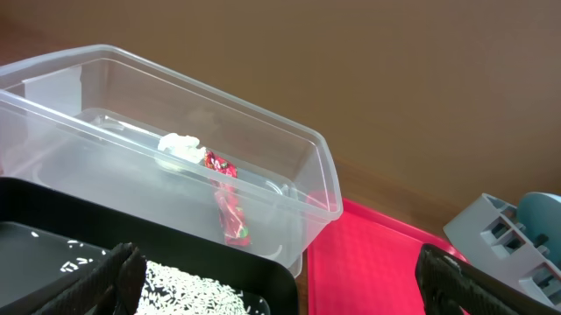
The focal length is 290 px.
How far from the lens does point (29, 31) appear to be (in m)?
0.53

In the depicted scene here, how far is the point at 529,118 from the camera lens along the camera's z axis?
1.943ft

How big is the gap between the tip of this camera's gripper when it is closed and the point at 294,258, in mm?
222

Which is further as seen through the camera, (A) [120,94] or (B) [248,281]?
(A) [120,94]

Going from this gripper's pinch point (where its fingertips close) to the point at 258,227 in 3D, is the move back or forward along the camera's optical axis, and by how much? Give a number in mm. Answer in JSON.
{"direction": "forward", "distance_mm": 169}

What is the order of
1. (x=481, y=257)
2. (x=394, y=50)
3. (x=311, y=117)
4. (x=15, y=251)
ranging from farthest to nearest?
1. (x=311, y=117)
2. (x=394, y=50)
3. (x=481, y=257)
4. (x=15, y=251)

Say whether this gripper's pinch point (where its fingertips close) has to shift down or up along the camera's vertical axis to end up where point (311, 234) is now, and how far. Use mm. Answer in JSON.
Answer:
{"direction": "down", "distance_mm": 41}

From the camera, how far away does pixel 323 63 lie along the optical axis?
55.2 cm

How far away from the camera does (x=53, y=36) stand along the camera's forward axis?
1.782 ft

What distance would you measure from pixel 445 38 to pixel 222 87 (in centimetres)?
43.7

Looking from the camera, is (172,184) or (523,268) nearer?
(172,184)

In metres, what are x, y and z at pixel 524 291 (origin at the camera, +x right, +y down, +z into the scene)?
(0.340, 0.187, 0.394)

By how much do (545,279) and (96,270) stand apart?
0.54 m

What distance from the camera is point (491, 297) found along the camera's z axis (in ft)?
0.20

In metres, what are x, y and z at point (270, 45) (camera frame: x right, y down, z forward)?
(-0.021, -0.214, 0.539)

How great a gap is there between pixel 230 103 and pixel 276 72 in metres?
0.21

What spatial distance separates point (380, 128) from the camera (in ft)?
2.01

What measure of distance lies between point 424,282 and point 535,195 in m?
0.55

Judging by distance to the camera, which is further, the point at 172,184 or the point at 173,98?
the point at 173,98

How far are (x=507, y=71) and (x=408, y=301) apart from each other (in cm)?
48.9

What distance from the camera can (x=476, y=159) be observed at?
64.3cm

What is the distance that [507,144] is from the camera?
24.52 inches

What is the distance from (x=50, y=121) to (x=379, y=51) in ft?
1.70

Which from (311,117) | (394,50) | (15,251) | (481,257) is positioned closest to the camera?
(15,251)

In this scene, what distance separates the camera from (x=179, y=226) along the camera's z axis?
26.9cm

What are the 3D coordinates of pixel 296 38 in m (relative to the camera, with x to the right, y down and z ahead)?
(0.029, -0.225, 0.530)

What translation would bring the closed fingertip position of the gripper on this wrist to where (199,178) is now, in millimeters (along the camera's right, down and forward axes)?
(-67, -17, 141)
